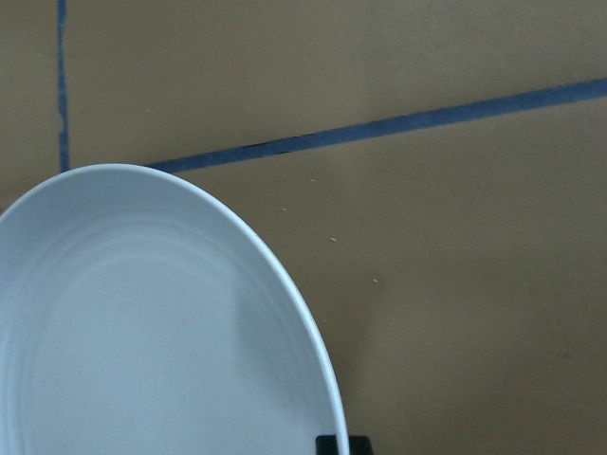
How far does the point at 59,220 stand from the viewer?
20.6 cm

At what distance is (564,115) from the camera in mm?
258

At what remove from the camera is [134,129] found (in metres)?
0.383

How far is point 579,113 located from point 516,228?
76 mm

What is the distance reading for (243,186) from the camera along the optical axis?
33.7 centimetres

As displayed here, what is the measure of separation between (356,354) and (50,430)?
0.581 feet

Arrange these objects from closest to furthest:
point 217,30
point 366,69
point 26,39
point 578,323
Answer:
1. point 578,323
2. point 366,69
3. point 217,30
4. point 26,39

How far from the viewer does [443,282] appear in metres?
0.276

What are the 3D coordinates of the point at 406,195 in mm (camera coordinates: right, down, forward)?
(67, -20, 289)

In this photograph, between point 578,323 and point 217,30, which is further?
point 217,30

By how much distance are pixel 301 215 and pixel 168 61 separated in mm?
184

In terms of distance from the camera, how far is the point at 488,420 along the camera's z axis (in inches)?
10.29

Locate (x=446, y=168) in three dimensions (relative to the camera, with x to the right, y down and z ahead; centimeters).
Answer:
(9.1, -3.7, 28.1)

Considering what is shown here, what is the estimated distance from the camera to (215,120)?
1.152 feet

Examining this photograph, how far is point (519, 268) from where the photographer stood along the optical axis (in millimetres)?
262

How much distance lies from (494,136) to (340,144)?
0.326 feet

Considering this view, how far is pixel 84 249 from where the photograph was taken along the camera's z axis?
20.9 cm

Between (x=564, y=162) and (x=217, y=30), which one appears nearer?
(x=564, y=162)

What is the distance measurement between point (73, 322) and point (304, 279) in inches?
5.91

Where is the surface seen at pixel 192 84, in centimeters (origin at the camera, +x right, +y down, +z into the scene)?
(-9.3, -11.7, 36.2)

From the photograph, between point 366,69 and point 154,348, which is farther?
point 366,69

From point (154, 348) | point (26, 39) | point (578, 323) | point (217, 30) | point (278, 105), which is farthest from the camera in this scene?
point (26, 39)
